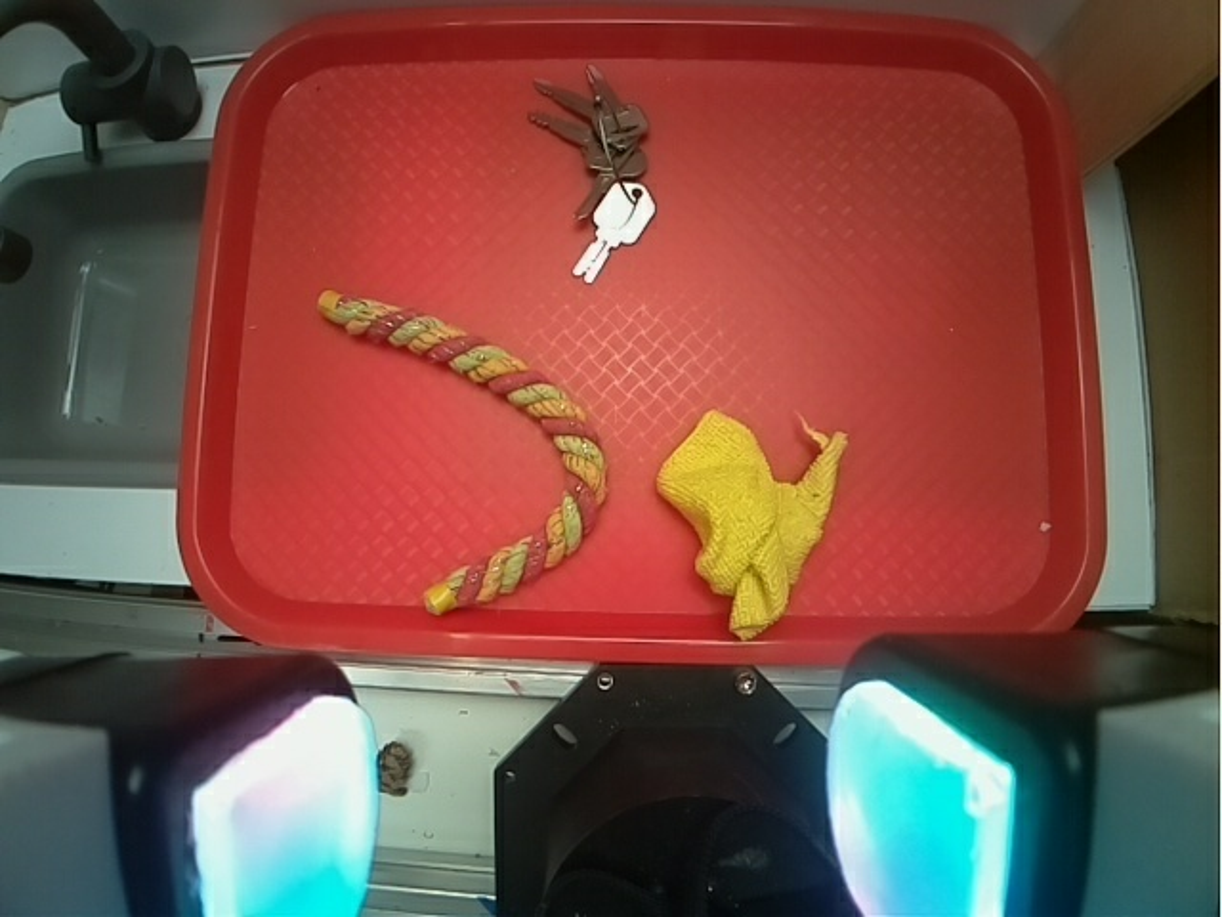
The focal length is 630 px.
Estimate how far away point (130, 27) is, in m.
0.308
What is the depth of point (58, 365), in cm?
34.0
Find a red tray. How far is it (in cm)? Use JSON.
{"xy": [917, 247], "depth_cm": 29.3}
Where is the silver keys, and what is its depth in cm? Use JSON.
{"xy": [602, 153], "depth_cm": 29.9}
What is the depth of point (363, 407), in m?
0.292
